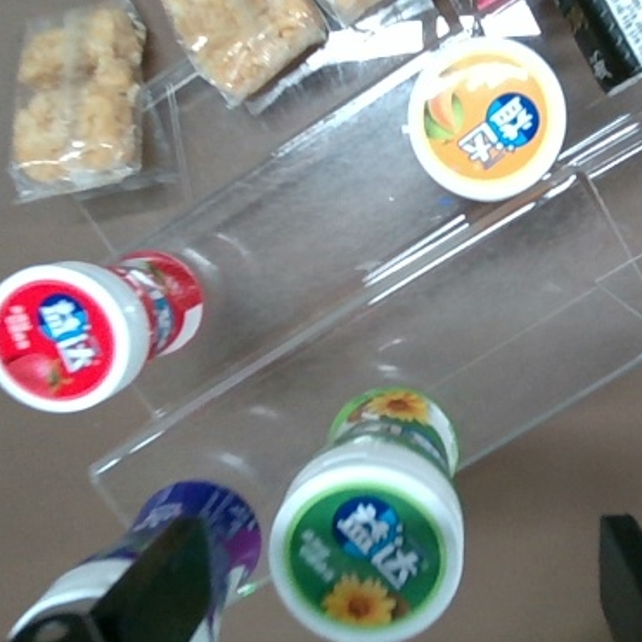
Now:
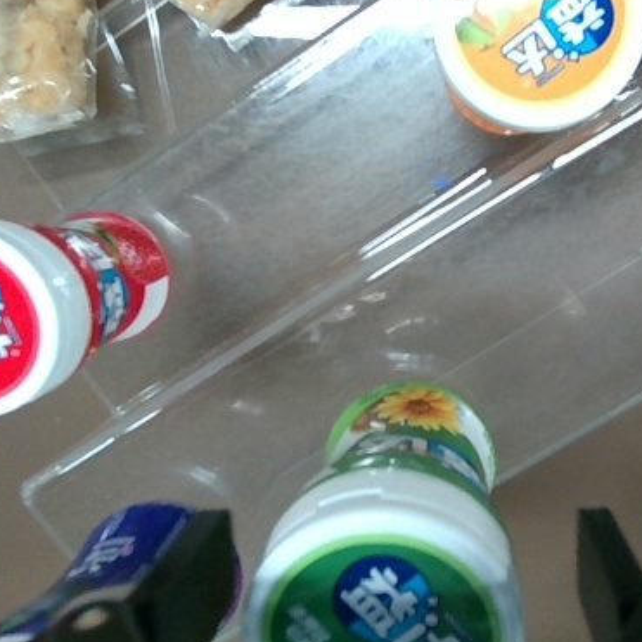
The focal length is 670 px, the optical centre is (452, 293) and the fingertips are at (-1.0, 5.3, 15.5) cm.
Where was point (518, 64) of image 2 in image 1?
[470, 154]
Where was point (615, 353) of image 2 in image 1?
[551, 366]
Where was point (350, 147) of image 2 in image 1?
[349, 201]
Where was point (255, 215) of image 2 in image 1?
[272, 254]
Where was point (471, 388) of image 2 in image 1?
[441, 393]
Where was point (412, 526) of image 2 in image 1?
[387, 478]
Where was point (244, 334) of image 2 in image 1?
[263, 351]
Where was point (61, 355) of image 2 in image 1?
[129, 364]
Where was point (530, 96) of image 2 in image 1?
[479, 176]
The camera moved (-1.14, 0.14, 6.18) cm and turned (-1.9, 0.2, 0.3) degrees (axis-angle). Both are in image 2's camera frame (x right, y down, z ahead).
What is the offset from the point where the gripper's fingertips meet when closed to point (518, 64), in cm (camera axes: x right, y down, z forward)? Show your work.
Match in image 1: (470, 154)
Lens distortion: small
With the camera's turn undone = (470, 154) rotated by (1.9, -0.2, -0.3) degrees = (467, 131)
Disparity in y = 131 - 64 = 67 px
Pixels from centre = 131 - 293 = -162 px
Depth = (focal length × move down - pixels from centre × move ahead) / disparity = (670 × 0.14 - (-162) × 6.18) / 67 = (93.8 - (-1001.16)) / 67 = 1094.96 / 67 = 16.3 cm
Right of the camera = (x - centre x) × depth / focal length = (518 - 452) × 16.3 / 670 = 1.6 cm
Down from the camera = (y - centre y) × depth / focal length = (64 - 293) × 16.3 / 670 = -5.6 cm
From the fingertips = (right, down, depth) - fingertips = (1.6, -5.6, 16.3) - (-1.0, 5.3, 15.5) = (2.6, -10.9, 0.8) cm
Between the fingers? no
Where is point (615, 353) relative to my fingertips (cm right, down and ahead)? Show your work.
Match in image 1: (551, 366)
Lens distortion: small
With the camera's turn undone = (551, 366) rotated by (1.9, -0.2, -0.3) degrees = (549, 343)
Disparity in x = 549 - 615 = -66 px
Pixels from centre = 549 - 452 = 97 px
Depth = (focal length × move right - pixels from centre × move ahead) / disparity = (670 × (-1.14) - 97 × 6.18) / (-66) = (-763.8 - 599.46) / (-66) = -1363.26 / (-66) = 20.7 cm
Right of the camera = (x - centre x) × depth / focal length = (615 - 452) × 20.7 / 670 = 5.0 cm
Down from the camera = (y - centre y) × depth / focal length = (353 - 293) × 20.7 / 670 = 1.9 cm
From the fingertips = (right, down, depth) - fingertips = (5.0, 1.9, 20.7) - (-1.0, 5.3, 15.5) = (6.0, -3.4, 5.2) cm
Between the fingers? no
